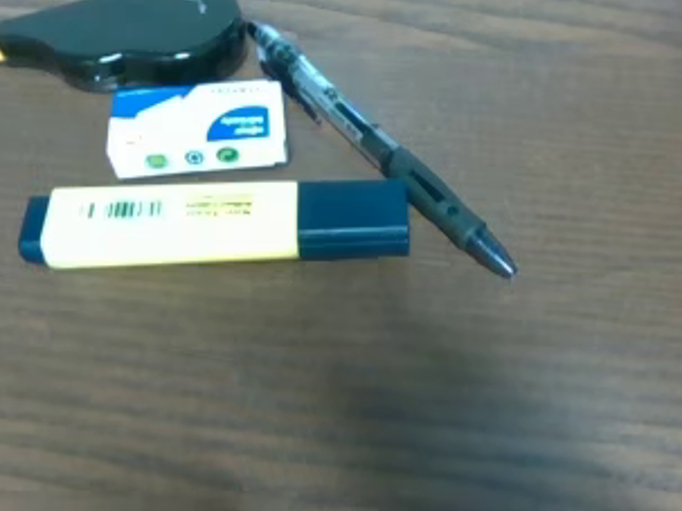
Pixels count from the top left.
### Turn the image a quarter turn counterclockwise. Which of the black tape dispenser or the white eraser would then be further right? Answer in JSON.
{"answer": "the white eraser"}

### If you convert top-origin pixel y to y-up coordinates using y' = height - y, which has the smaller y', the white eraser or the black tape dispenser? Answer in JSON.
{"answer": "the white eraser"}

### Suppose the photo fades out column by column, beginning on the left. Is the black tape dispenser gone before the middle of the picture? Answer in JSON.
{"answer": "yes"}

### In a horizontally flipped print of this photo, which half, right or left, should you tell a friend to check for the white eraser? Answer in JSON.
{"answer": "right"}

